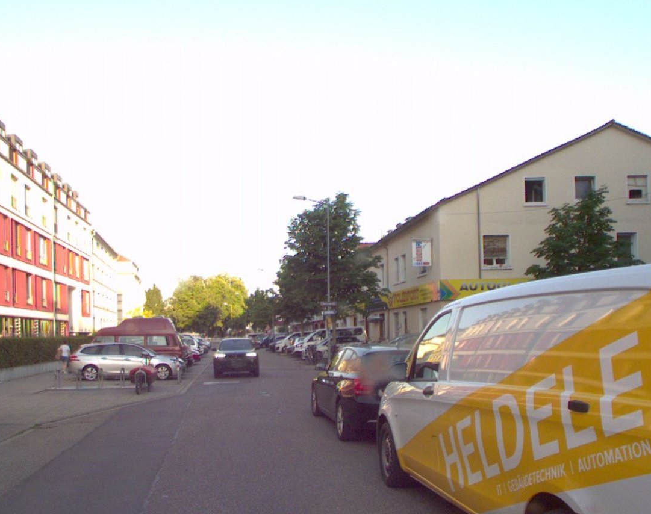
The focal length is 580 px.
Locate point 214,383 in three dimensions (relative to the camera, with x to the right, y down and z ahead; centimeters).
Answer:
(-390, 429, 1943)

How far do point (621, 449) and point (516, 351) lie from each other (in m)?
1.07

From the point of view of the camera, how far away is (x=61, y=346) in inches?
961

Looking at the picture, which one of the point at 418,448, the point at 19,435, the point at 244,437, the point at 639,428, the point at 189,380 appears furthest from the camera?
the point at 189,380

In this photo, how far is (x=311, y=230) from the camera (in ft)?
107

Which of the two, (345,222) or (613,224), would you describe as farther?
(345,222)

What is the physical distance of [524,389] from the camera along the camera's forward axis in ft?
11.1

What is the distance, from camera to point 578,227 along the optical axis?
91.6ft

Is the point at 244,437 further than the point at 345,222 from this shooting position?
No

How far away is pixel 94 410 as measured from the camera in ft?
41.4

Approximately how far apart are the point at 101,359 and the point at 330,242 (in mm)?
15251

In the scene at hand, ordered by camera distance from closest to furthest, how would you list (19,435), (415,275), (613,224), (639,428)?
(639,428)
(19,435)
(613,224)
(415,275)

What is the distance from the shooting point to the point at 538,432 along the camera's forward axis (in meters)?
3.19

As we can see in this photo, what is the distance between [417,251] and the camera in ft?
106

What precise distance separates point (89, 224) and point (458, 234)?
4468cm

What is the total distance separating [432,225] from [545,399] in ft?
98.4

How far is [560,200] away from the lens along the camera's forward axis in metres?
32.9

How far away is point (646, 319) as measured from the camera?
106 inches

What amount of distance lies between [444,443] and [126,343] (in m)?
19.1

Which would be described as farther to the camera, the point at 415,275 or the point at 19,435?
the point at 415,275

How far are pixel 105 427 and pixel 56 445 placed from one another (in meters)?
1.65

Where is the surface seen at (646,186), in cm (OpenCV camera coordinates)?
(1590, -326, 3389)

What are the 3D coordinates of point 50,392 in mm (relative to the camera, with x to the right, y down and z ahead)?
(-8498, 4050, 16479)
